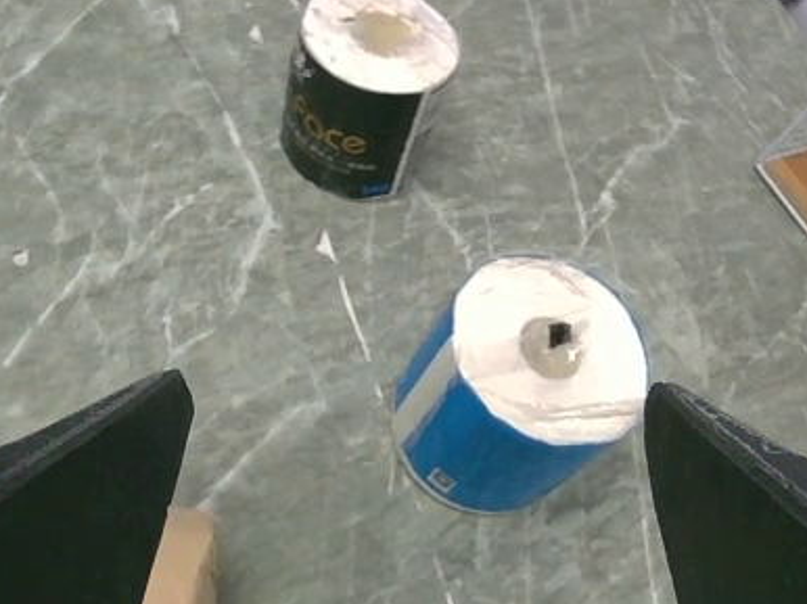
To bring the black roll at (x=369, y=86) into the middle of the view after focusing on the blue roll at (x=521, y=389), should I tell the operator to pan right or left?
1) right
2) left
2
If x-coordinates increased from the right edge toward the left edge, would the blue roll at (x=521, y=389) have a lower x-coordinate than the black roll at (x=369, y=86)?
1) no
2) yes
2
